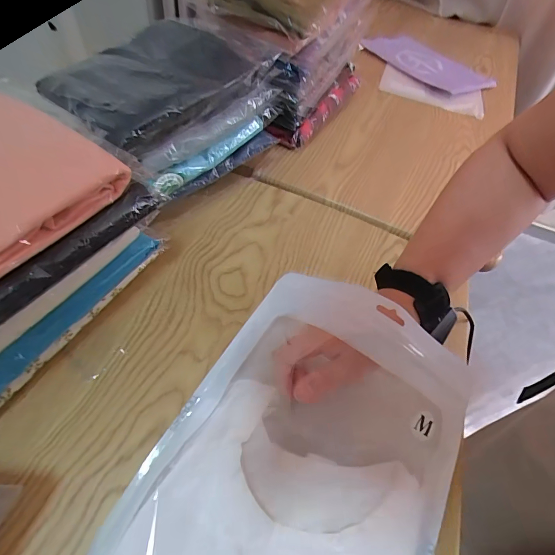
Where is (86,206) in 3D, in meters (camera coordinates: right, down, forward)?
(-0.157, -0.058, 0.289)

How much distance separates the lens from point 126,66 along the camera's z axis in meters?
0.409

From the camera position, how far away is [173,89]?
0.379 metres

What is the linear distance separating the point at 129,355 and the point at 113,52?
362 mm

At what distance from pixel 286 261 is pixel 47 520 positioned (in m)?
0.335

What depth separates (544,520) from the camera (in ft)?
1.400

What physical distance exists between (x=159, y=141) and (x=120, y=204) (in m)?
0.107

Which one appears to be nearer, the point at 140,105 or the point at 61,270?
the point at 61,270

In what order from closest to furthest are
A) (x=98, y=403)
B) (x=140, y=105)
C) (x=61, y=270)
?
1. (x=61, y=270)
2. (x=98, y=403)
3. (x=140, y=105)

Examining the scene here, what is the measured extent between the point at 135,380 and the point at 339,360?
0.643 feet

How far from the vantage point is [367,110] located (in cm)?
71.7

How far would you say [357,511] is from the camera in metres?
0.279

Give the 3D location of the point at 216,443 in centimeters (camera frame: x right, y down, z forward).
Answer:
(-4.8, 13.1, 27.9)

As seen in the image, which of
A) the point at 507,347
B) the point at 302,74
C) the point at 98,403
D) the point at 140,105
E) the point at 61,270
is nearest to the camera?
the point at 61,270

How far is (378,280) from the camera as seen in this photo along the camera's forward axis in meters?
0.352

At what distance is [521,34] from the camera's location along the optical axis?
1.214m

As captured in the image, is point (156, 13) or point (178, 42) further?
point (156, 13)

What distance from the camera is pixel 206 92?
40.6cm

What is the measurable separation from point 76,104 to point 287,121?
30.3 cm

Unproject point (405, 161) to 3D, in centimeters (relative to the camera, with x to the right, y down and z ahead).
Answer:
(22.8, -20.7, 62.8)

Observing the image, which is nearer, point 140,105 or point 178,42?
point 140,105

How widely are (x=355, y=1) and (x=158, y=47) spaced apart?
0.347 meters

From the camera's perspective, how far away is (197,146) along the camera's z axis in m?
0.433
